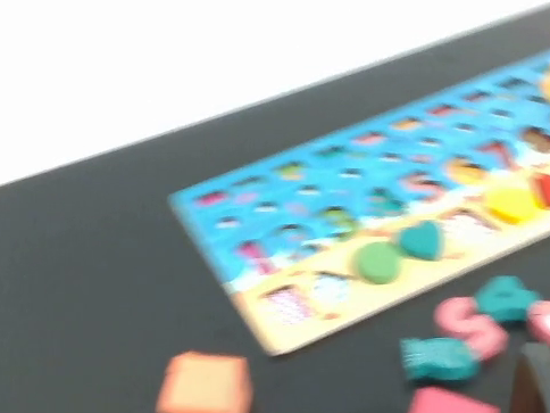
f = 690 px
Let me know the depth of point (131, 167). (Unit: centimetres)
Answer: Estimated at 62.8 centimetres.
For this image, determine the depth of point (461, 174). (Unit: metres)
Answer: Point (461, 174) sits about 0.569 metres away.
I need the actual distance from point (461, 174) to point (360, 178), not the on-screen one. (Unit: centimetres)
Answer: About 8.3 centimetres apart.
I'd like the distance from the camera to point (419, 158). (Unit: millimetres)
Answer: 592 millimetres, roughly.
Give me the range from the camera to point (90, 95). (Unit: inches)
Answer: It's about 24.7 inches away.
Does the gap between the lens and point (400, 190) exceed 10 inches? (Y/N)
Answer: Y.
